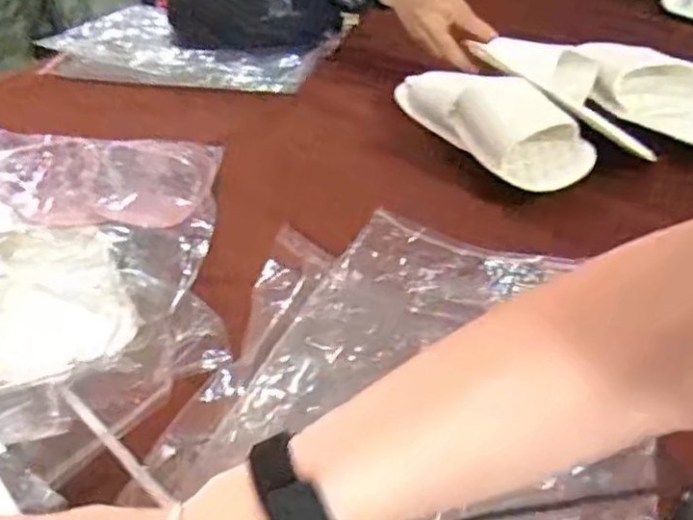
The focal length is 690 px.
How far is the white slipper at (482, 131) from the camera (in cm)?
75.9
